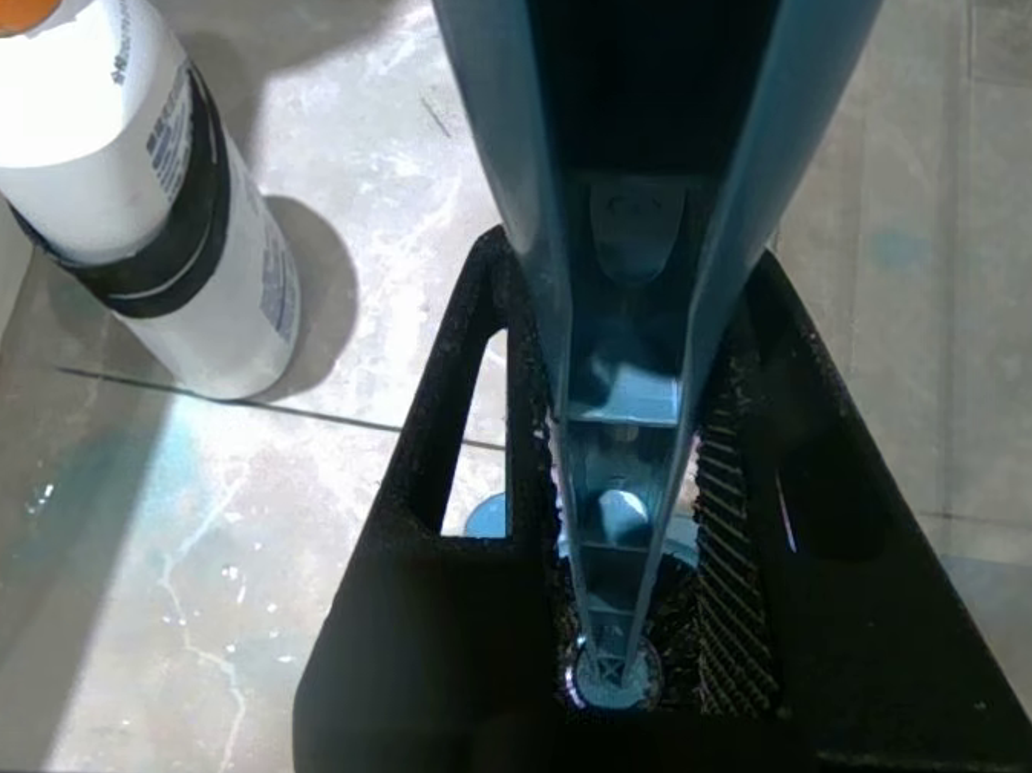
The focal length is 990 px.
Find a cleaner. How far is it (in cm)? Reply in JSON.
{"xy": [83, 121], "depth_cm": 25.8}
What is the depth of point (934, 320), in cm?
47.8
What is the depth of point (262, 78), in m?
0.51
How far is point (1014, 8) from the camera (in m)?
0.54
